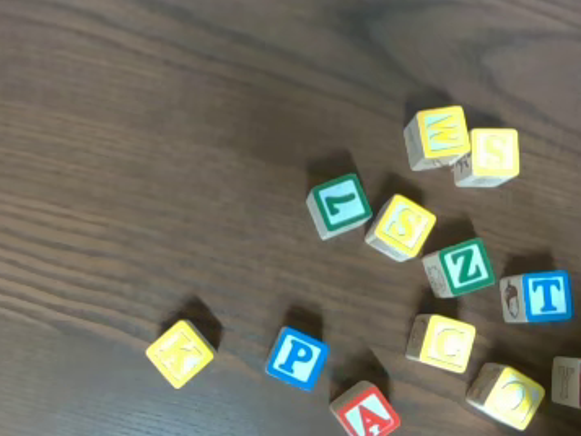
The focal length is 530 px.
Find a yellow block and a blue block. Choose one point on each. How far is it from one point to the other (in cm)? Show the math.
Yellow block: at (179, 353), depth: about 31.8 cm
Blue block: at (300, 352), depth: about 32.1 cm
Gap in the image plane: about 7.2 cm
Depth gap = 32.1 - 31.8 = 0.3 cm
Total distance = sqrt(gap in the image plane^2 + depth gap^2) = sqrt(7.2^2 + 0.3^2) = 7.2 cm
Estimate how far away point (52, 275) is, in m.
0.349
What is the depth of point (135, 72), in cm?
36.0
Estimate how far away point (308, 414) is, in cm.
34.9
